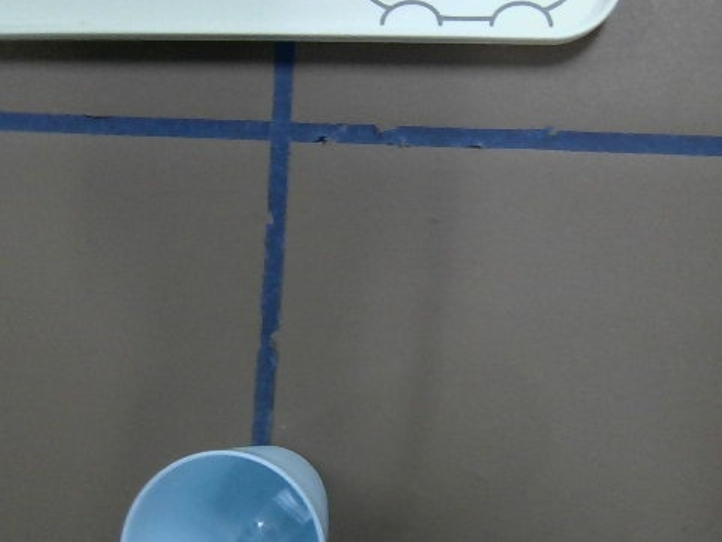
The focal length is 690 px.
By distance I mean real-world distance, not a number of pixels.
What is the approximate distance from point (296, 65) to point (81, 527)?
25.5 cm

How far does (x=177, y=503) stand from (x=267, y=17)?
23.8cm

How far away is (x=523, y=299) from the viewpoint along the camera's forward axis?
1.098ft

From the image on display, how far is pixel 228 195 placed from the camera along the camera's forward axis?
0.354 metres

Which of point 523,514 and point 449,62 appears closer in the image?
point 523,514

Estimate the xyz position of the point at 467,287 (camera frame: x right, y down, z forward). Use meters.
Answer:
(0.052, 0.008, 0.338)

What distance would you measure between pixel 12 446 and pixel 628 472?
11.95 inches

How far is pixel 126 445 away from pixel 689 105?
0.323m

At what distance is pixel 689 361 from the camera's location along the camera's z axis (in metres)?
0.324

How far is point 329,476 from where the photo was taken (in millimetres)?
334

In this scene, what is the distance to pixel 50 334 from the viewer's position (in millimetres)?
356

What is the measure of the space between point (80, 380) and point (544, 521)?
239mm

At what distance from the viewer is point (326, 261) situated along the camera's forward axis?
34.6cm

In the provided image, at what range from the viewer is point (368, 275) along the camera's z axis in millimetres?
343

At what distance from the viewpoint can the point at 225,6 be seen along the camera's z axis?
0.362 metres

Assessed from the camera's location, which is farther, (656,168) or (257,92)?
(257,92)

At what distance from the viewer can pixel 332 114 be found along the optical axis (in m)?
0.354

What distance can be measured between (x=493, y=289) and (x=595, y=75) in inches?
4.59

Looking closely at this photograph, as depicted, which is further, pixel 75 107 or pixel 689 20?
pixel 75 107

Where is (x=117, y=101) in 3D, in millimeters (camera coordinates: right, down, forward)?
(-124, -87, 365)

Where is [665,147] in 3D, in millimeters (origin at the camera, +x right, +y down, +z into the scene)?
(148, -60, 336)
